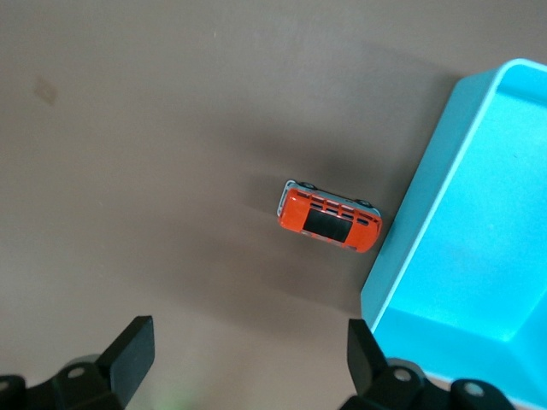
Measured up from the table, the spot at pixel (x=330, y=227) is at 0.057 m.
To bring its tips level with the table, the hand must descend 0.262 m.
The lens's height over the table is 0.396 m.
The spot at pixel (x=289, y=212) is 0.058 m above the table.
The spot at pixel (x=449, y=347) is 0.047 m above the table.
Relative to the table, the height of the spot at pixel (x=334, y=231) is 0.057 m.
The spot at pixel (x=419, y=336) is 0.045 m above the table.
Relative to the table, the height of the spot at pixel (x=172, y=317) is 0.000 m.
